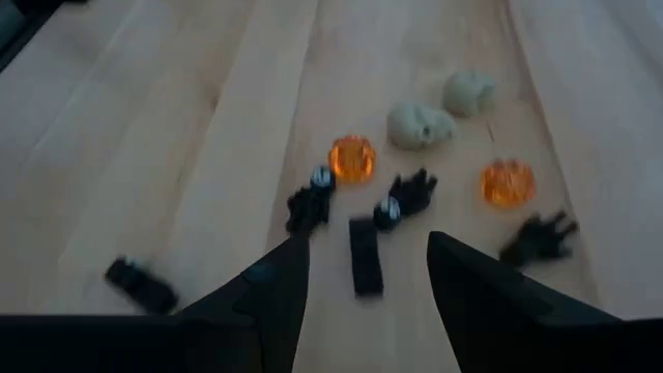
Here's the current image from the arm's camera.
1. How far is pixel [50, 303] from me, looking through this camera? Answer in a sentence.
It's roughly 138mm from the lens.
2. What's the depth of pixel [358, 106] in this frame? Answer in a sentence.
The depth is 191mm.
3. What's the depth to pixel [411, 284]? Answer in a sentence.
Its depth is about 139mm.
